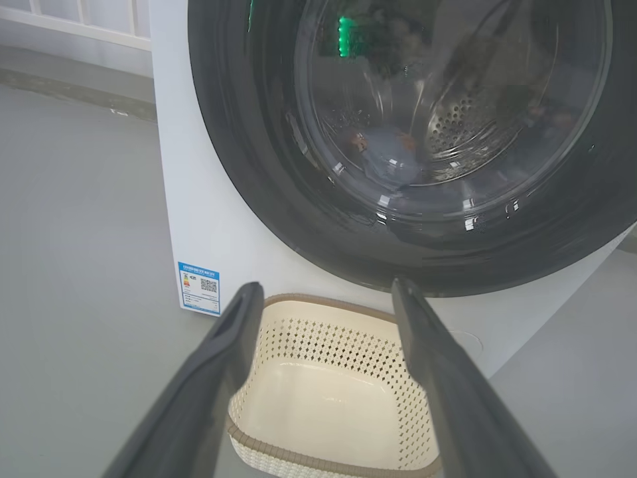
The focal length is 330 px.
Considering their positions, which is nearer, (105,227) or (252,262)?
(252,262)

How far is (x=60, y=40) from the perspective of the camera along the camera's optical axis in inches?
42.47

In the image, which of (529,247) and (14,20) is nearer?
(529,247)

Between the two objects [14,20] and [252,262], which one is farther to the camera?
[14,20]

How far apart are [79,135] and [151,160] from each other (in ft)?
0.758

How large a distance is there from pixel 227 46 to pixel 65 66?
3.847ft

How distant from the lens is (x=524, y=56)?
0.918 ft

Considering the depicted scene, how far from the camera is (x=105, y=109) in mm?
1094

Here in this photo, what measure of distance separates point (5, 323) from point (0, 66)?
3.247 feet

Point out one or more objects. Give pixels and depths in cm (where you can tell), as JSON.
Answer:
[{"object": "white railing", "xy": [45, 22], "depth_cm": 103.1}, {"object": "clothes", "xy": [387, 149]}, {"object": "basket", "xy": [338, 338], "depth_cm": 52.2}, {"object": "glass", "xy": [444, 119]}]

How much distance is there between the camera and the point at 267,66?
0.316 metres

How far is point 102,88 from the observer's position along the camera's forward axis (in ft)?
3.287

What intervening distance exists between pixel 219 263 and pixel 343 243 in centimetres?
20.8

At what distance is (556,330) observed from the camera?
71.8cm

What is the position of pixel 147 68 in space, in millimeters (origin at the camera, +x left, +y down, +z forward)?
(571, -570, 1083)

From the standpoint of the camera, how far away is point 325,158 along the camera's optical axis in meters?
0.367

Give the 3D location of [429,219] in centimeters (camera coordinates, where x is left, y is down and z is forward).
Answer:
(-13.2, -2.2, 37.5)

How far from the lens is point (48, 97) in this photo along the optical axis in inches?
42.60
